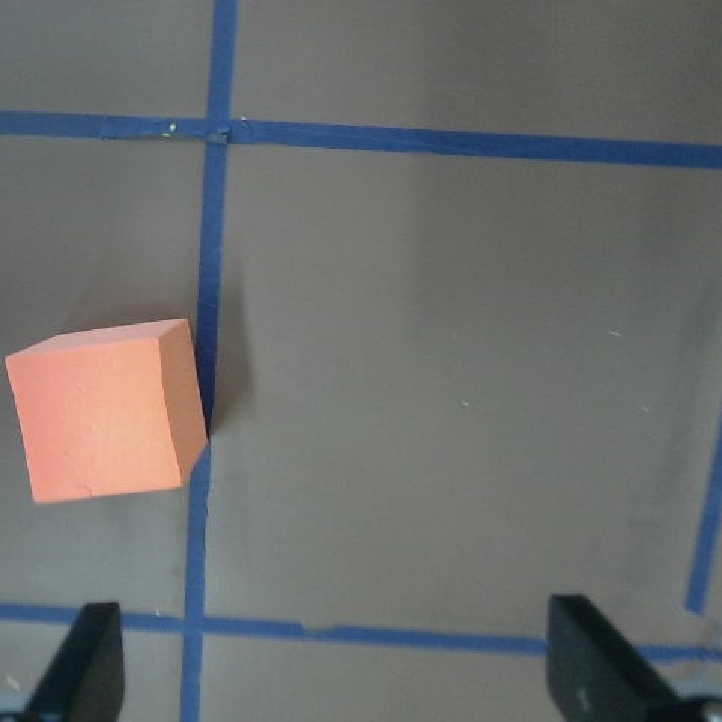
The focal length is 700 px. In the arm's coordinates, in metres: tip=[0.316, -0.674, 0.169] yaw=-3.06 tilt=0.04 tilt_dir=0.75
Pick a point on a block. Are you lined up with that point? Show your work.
Block: pixel (106, 397)
Going straight down, the gripper lands at: (319, 440)
Gap right in the picture ≈ -0.081 m
Gap up in the picture ≈ 0.033 m
Picture right, in the arm's axes = (cos(yaw), sin(yaw)) = (cos(-3.06), sin(-3.06)) = (-0.997, -0.082)
Picture up, in the arm's axes = (-sin(yaw), cos(yaw)) = (0.082, -0.997)
Move = gap right × picture right + gap up × picture up = -0.081 × (-0.997, -0.082) + 0.033 × (0.082, -0.997) = (0.083, -0.026) m
Goal = tip + move = (0.316, -0.674) + (0.083, -0.026) = (0.399, -0.700) m
Length of the move = √(0.083² + (-0.026)²) = 0.087 m
Lined up (within 0.02 m)? 0.087 ≥ 0.02, so no
